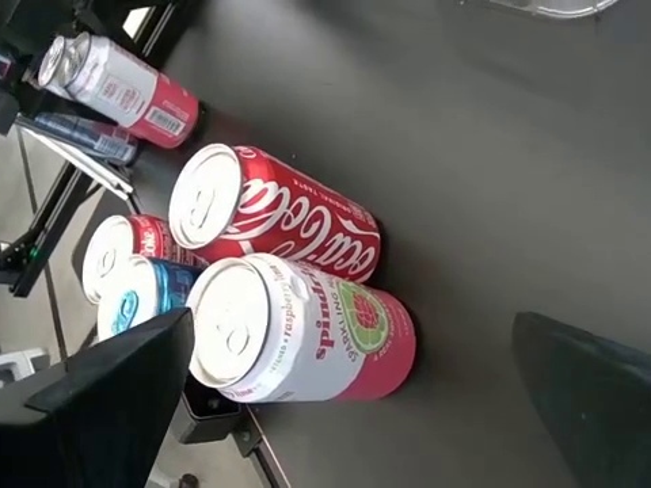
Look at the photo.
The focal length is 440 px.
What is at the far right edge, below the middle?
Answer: It is a dark, angular gripper finger.
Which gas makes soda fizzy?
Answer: Carbon dioxide
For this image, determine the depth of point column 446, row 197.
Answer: Point column 446, row 197 lies at roughly 271mm from the camera.
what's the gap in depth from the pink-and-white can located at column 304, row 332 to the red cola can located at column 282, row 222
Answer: Relative to the camera, the red cola can located at column 282, row 222 is deeper than the pink-and-white can located at column 304, row 332 by 37mm.
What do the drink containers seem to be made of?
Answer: Metal
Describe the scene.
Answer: Several drink cans stand near the edge of a dark, flat surface, with dark gripper fingers visible on both sides. Black framing and a pale floor can be seen beyond the edge on the left.
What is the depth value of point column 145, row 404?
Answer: The range from the camera to point column 145, row 404 is 81mm.
